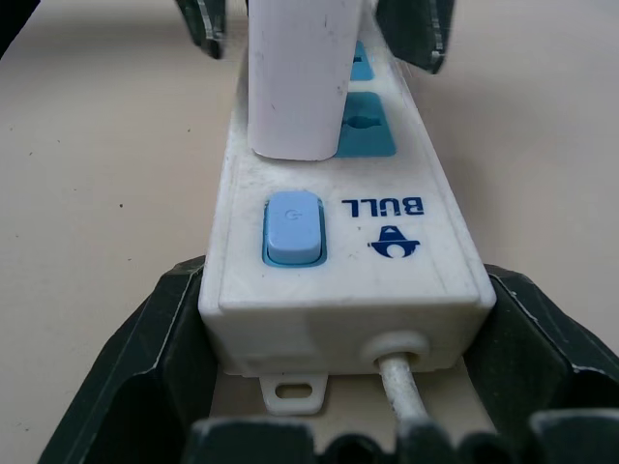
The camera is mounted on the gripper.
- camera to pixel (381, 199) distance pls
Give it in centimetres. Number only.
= 8.6
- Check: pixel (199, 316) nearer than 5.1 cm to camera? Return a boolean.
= False
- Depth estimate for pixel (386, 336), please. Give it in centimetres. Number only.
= 7.5
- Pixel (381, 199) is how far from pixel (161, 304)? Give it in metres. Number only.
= 0.051
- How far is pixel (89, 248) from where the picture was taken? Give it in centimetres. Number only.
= 11.9
